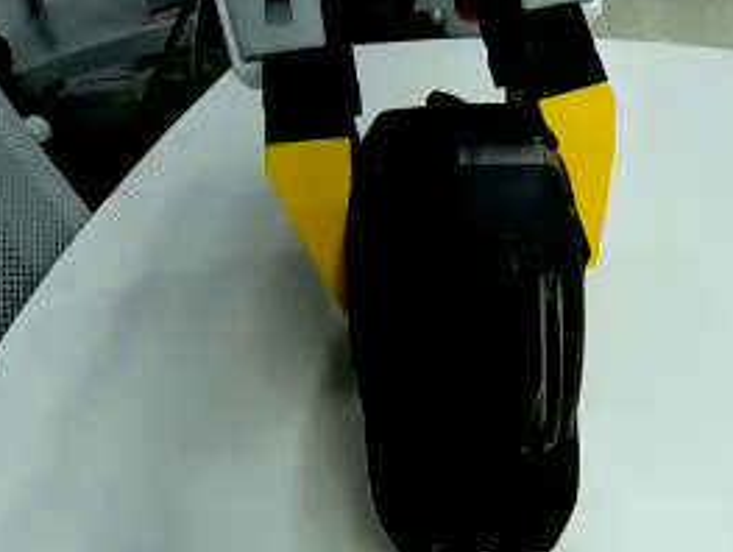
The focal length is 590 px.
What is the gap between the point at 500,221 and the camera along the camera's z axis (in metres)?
0.10

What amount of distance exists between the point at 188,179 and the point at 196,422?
16.8 centimetres

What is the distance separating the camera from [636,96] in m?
0.33

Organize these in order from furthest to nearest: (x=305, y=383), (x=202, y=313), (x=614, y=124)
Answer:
(x=202, y=313) → (x=305, y=383) → (x=614, y=124)

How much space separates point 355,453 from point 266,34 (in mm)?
115

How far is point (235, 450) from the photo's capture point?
0.17 meters

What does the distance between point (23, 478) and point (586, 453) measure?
18.3 centimetres

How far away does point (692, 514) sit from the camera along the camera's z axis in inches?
5.09

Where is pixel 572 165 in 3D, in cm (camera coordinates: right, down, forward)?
(5.0, -2.7, 13.6)

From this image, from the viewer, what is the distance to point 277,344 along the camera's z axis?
20.5cm

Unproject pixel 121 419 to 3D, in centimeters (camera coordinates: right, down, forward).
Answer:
(-8.5, 4.8, 18.6)

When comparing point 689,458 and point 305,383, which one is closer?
point 689,458

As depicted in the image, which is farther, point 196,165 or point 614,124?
point 196,165

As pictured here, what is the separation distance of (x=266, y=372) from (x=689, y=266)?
6.38 inches

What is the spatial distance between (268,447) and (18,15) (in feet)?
6.77

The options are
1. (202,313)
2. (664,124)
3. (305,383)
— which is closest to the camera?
(305,383)

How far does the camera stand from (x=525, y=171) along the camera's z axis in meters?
0.10

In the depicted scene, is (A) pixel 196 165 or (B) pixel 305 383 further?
(A) pixel 196 165

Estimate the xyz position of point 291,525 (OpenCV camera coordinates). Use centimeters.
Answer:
(-2.2, 6.6, 14.9)

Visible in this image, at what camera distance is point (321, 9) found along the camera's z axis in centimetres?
13.4

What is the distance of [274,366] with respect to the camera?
0.20 meters

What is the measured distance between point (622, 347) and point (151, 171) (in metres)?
0.27

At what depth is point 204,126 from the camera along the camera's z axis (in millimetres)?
368
